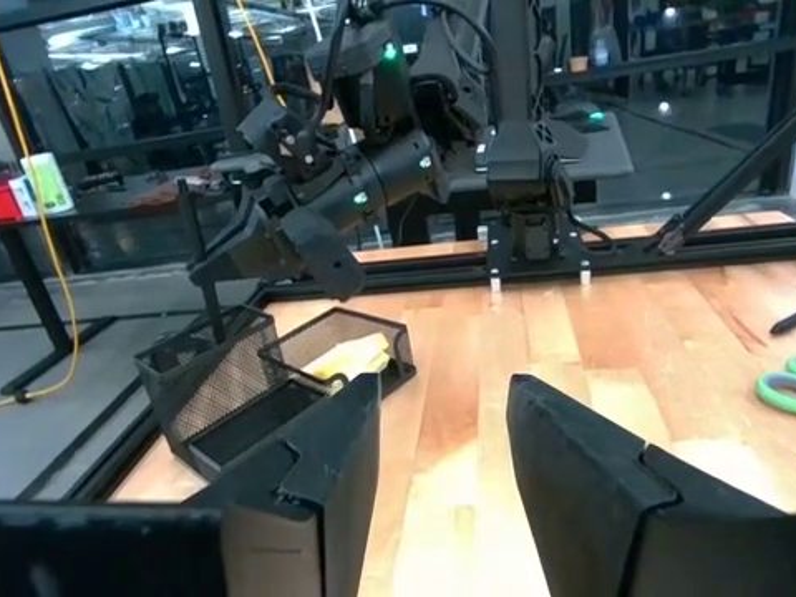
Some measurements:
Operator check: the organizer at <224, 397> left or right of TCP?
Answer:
Left
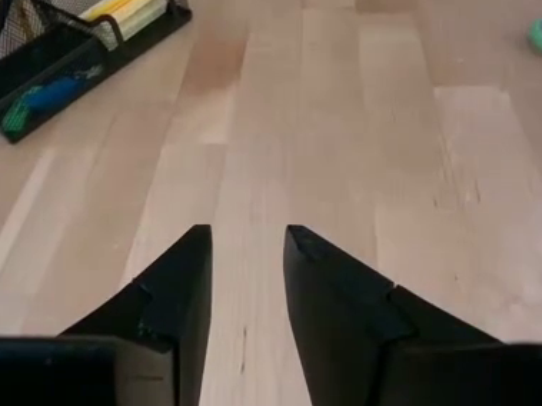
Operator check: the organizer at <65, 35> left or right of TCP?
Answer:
Left
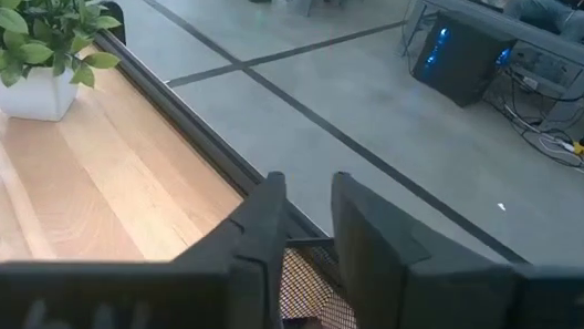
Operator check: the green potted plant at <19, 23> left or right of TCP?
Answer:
Left
